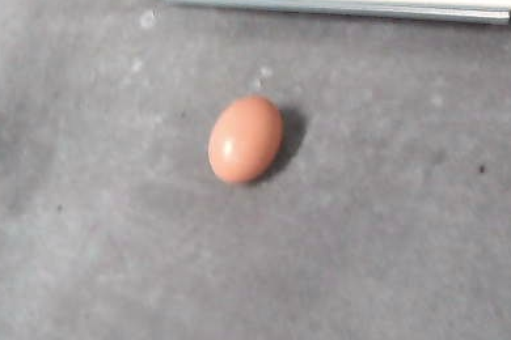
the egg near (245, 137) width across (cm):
4.5
